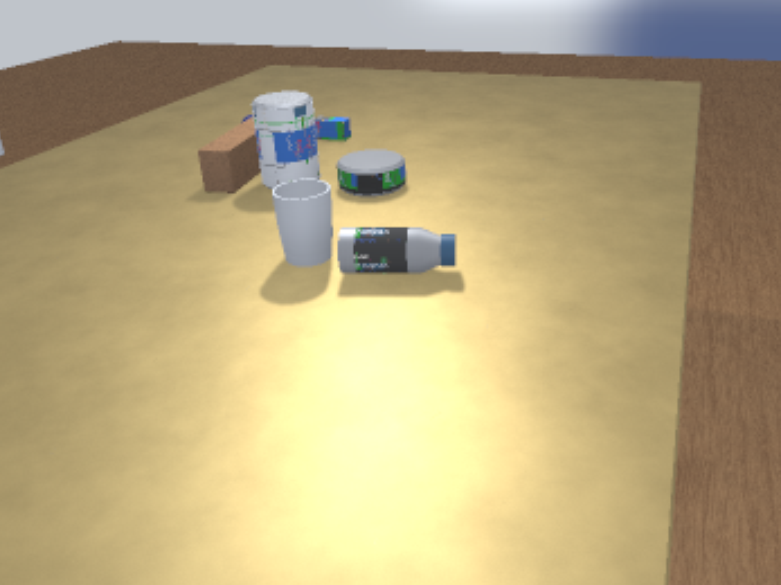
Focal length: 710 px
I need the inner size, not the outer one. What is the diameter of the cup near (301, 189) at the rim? 0.051 m
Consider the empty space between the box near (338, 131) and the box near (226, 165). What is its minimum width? 0.063 m
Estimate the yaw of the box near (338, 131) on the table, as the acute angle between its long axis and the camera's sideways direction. 21°
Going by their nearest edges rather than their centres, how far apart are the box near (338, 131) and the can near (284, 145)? 0.141 m
